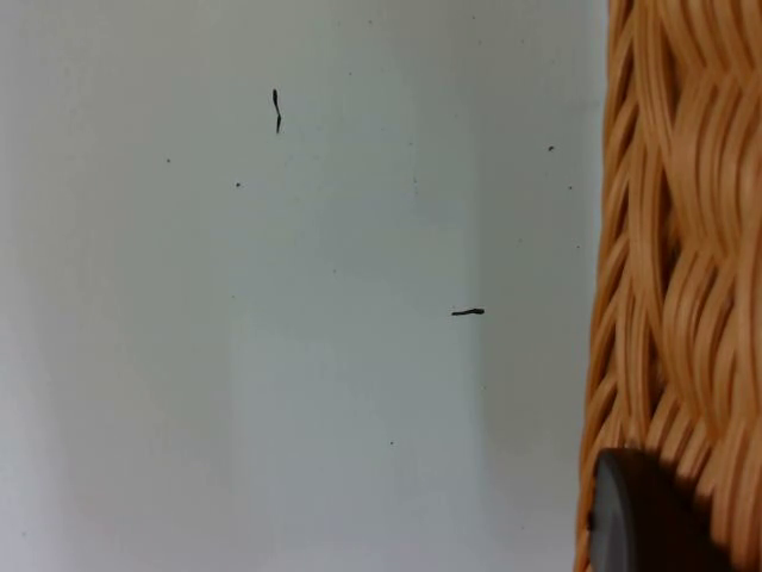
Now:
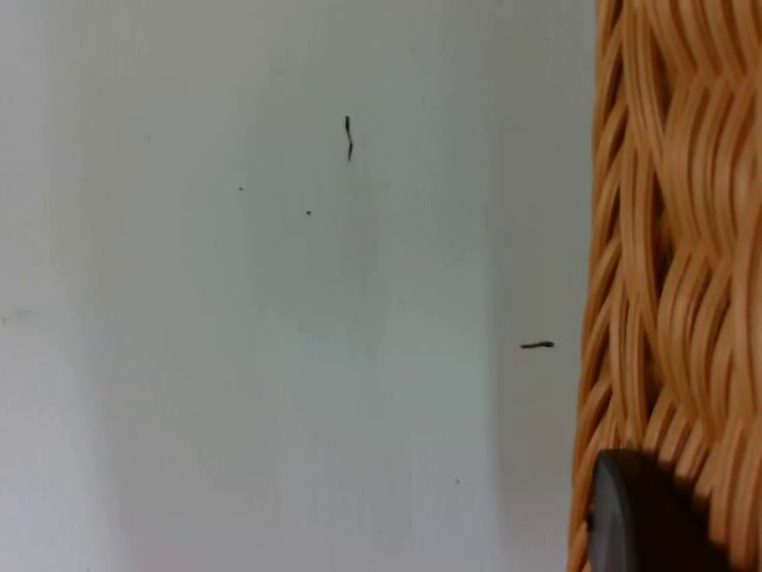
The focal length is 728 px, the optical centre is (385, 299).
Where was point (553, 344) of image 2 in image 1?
[483, 311]
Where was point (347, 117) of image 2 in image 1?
[275, 91]
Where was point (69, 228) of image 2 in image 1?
out of view
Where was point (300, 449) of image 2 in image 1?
[236, 415]
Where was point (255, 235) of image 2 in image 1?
[184, 205]
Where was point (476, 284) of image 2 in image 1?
[407, 253]
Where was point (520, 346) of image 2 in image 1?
[451, 313]
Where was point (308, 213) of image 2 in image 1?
[238, 184]
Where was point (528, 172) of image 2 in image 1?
[454, 144]
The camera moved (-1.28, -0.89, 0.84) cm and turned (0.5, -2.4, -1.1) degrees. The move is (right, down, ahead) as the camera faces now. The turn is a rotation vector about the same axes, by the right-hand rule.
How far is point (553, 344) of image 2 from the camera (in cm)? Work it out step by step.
Match in image 1: (483, 311)
Lens distortion: small
Corrected for the turn = (483, 311) rotated by (-0.5, 2.4, 1.1) degrees = (514, 320)
Disparity in x = 514 - 553 = -39 px
Pixels from centre = 514 - 385 = 129 px
Depth = (focal length * move right - pixels from centre * move ahead) / disparity = (728 * (-1.28) - 129 * 0.84) / (-39) = (-931.84 - 108.36) / (-39) = -1040.2 / (-39) = 26.7 cm
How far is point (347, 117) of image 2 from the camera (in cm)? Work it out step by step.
Match in image 1: (275, 91)
Lens distortion: small
Corrected for the turn = (275, 91) rotated by (-0.5, 2.4, 1.1) degrees = (310, 97)
Disparity in x = 310 - 347 = -37 px
Pixels from centre = 310 - 385 = -75 px
Depth = (focal length * move right - pixels from centre * move ahead) / disparity = (728 * (-1.28) - (-75) * 0.84) / (-37) = (-931.84 - (-63)) / (-37) = -868.84 / (-37) = 23.5 cm
